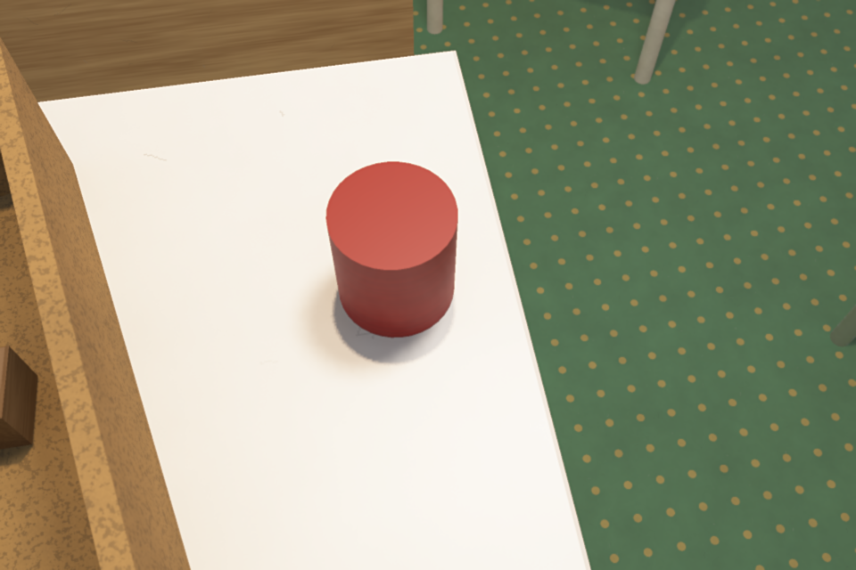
farther-by the spot at pixel (799, 422) vs the cylinder at (393, 247):
87 cm
proximity winner the spot at pixel (102, 517) vs the spot at pixel (409, 189):
the spot at pixel (102, 517)
the spot at pixel (440, 542) range from camera:
28 cm
the spot at pixel (80, 339) camera range:
24 cm
estimated 3D distance, the spot at pixel (26, 109) to the cylinder at (393, 247):
14 cm
camera-to-spot at pixel (26, 109) distance:
30 cm
the spot at pixel (605, 549) distance to camera:
106 cm
